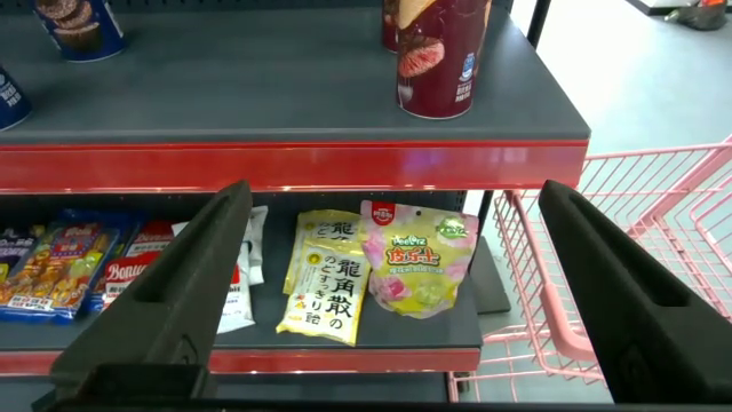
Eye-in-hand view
[INFO] nearer of pixel (366, 37) and pixel (26, 272): Pixel (366, 37).
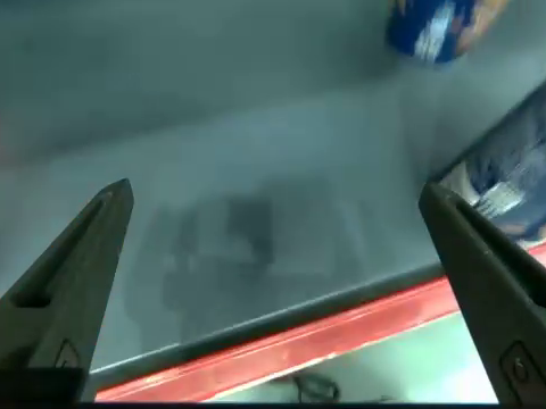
[INFO] nearer of pixel (298, 147) and pixel (354, 285): Pixel (354, 285).
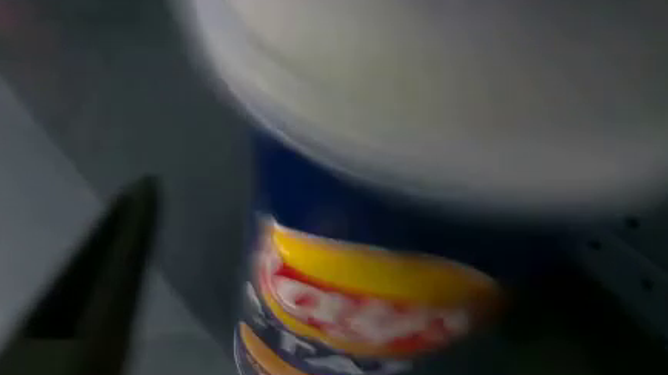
[INFO] nearer of pixel (59, 205) and pixel (347, 298): Pixel (347, 298).
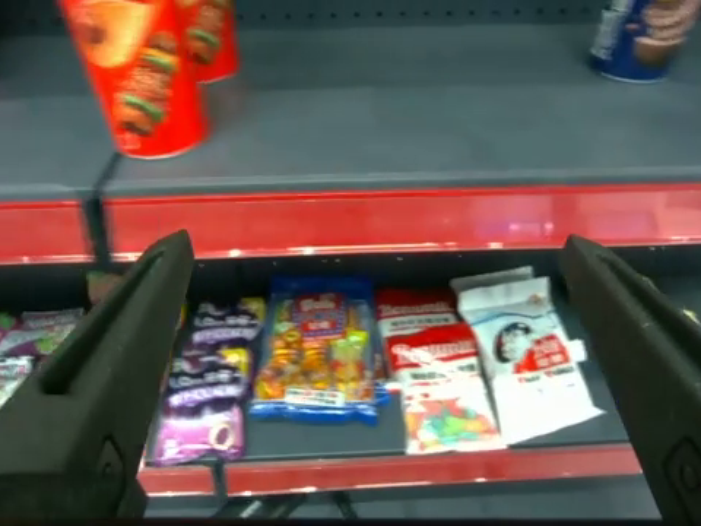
[INFO] nearer of pixel (526, 396) and pixel (171, 224): Pixel (171, 224).
